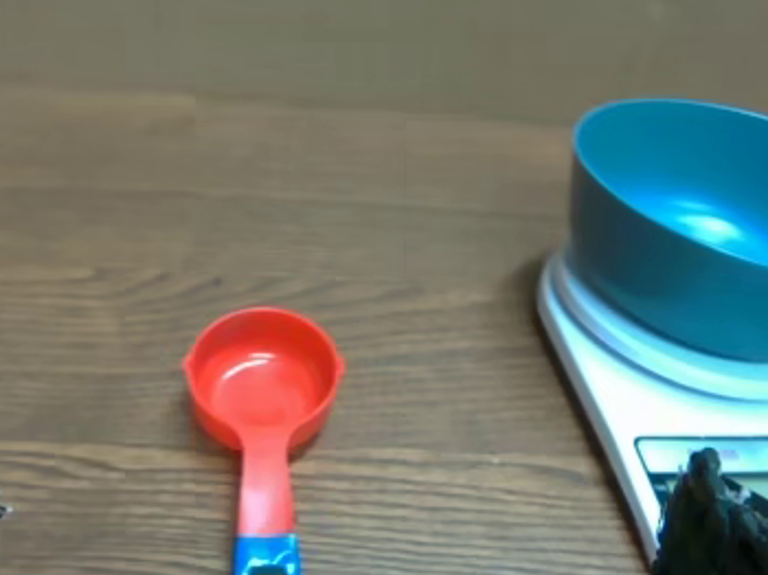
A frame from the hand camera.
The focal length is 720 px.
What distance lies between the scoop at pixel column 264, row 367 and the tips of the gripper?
approx. 235 millimetres

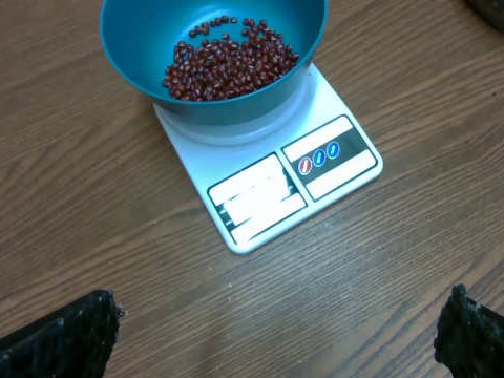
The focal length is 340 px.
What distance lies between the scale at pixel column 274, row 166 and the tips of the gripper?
approx. 205 millimetres

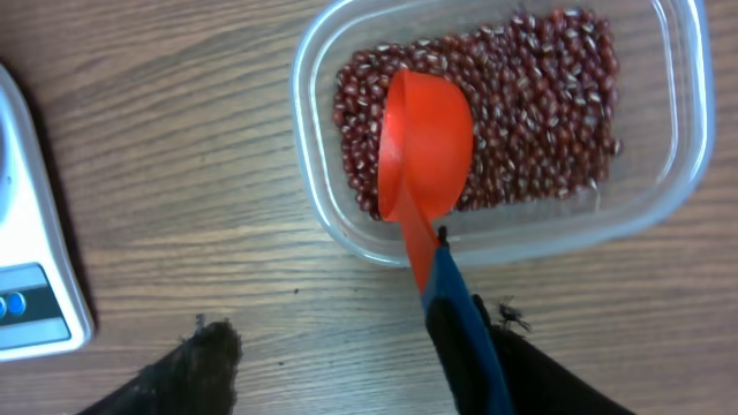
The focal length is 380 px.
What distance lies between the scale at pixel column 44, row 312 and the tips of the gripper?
approx. 252 millimetres

